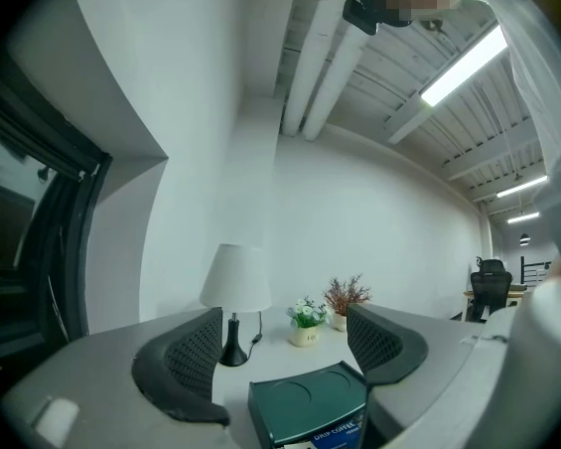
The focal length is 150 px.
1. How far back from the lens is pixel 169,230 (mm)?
470mm or so.
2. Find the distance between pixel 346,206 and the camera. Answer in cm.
About 137.6cm from the camera.
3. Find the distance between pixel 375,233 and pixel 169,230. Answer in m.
My estimate is 1.659m.
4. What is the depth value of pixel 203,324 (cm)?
Depth: 6.4cm.
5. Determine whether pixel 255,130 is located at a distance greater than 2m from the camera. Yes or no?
No.
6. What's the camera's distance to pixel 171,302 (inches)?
Maybe 19.3in.
